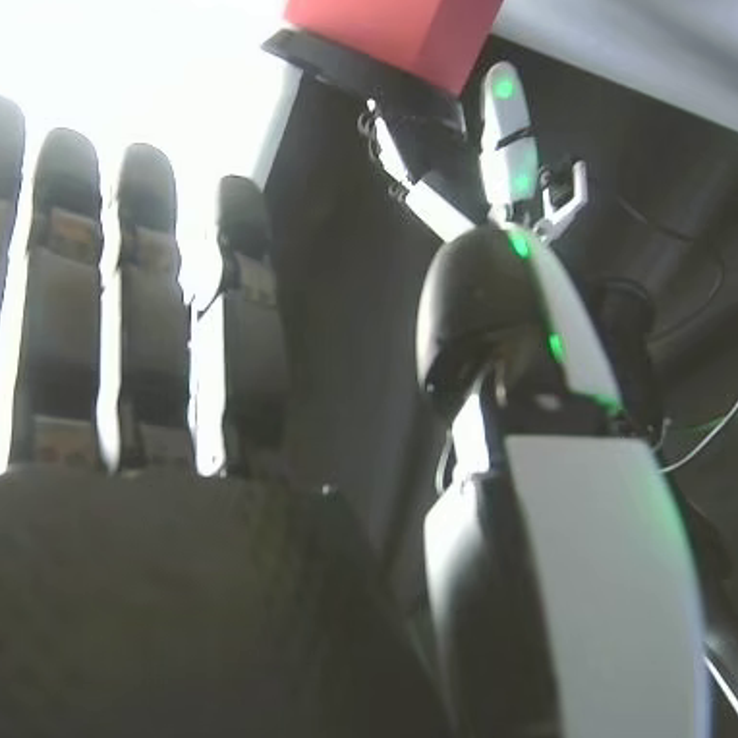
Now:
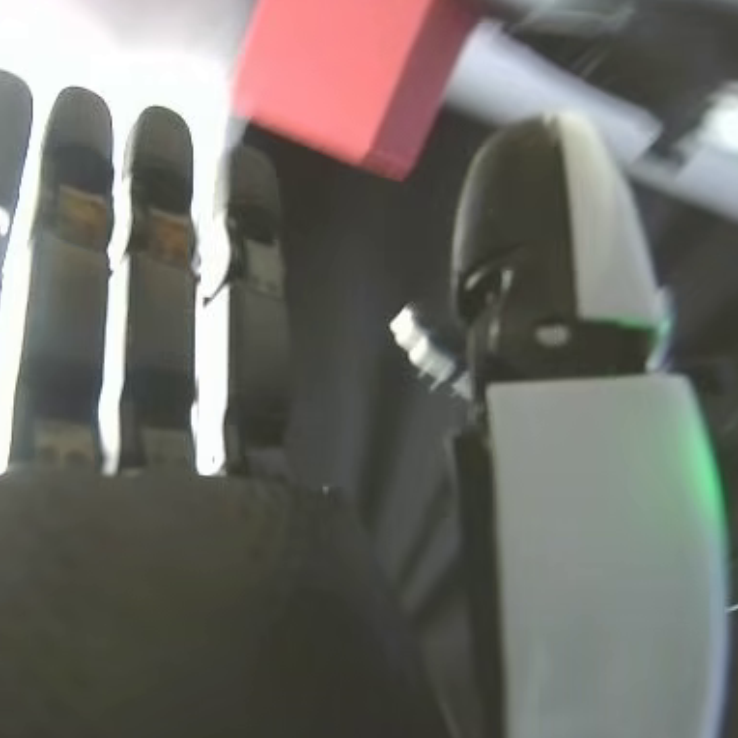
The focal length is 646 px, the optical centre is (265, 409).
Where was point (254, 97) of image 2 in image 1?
[306, 3]
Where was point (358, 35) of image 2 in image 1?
out of view
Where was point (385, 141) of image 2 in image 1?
[432, 46]
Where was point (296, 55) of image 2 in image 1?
out of view
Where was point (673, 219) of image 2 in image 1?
out of view
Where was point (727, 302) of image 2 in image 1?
out of view
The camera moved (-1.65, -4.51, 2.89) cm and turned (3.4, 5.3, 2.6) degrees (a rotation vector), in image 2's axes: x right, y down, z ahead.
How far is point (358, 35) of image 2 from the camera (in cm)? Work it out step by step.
Same point in image 1: out of view, so can't triangulate
Depth by eye ≈ 39.1 cm
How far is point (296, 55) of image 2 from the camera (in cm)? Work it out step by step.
Same point in image 1: out of view, so can't triangulate
Depth by eye ≈ 41.3 cm
